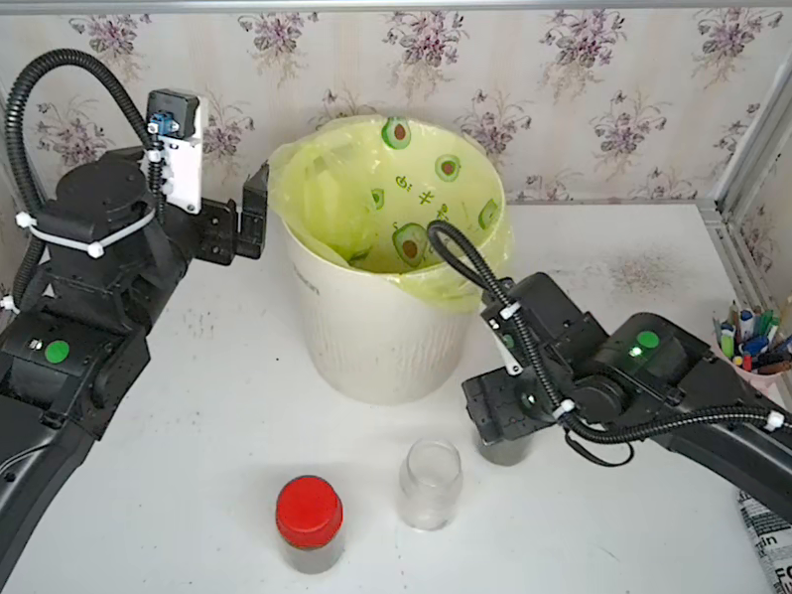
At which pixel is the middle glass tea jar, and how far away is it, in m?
(427, 493), 0.895 m
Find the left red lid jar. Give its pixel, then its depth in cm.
(310, 511), 77.2 cm
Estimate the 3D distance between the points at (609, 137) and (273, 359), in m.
0.656
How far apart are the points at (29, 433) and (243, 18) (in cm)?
75.1
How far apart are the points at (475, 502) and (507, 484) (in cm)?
4.6
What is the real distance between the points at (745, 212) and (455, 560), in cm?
81.1
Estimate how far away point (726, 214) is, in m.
1.273
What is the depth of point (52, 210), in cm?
44.9
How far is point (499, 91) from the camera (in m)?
1.131
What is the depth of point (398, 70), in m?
1.094
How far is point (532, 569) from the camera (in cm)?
85.4
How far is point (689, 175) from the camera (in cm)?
124.5
